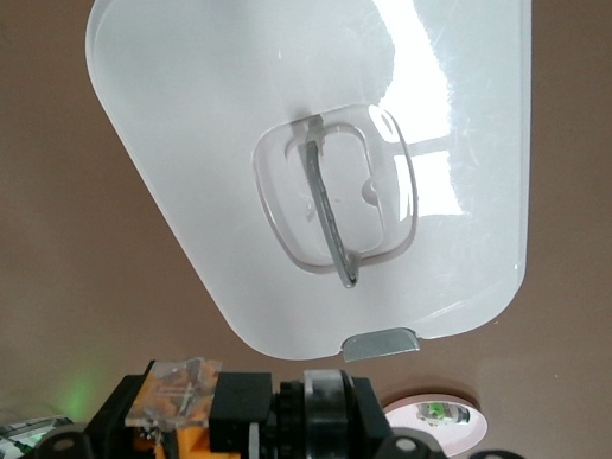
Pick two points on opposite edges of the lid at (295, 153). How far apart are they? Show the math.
Physical size: about 24.4 cm
Opposite edges: (129, 153), (528, 153)
Apparent size = 528 - 129 = 399 px
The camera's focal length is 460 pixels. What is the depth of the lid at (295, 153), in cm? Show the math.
Distance = focal length * physical size / apparent size = 460 * 24.4 / 399 = 28.1 cm
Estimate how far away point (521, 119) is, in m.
0.261
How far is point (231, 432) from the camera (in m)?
0.123
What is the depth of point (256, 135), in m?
0.275
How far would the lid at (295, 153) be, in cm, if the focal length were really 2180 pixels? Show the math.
Distance = focal length * physical size / apparent size = 2180 * 24.4 / 399 = 133.3 cm
